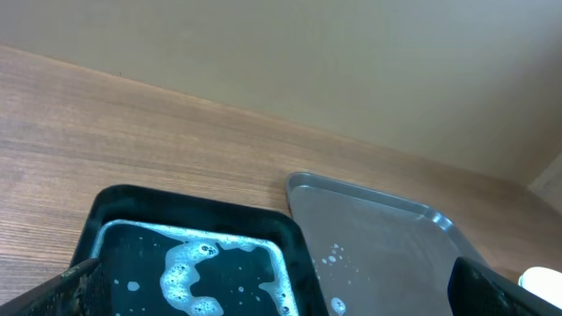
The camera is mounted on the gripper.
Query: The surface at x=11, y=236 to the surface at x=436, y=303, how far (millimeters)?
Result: 419 mm
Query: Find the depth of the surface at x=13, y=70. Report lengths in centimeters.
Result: 44.7 cm
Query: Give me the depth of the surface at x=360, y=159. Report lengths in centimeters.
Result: 65.4 cm
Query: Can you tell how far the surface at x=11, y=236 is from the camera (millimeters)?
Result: 260 mm
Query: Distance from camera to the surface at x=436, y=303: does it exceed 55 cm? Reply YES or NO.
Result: NO
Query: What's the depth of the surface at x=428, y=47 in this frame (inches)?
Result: 25.4 in
